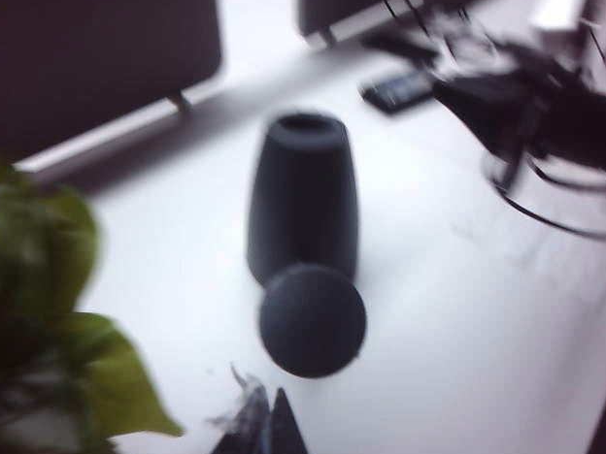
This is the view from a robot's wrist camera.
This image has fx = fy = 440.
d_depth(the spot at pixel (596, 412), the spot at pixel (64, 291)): 21 cm
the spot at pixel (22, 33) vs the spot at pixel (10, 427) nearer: The spot at pixel (10, 427)
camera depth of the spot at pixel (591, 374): 43 cm
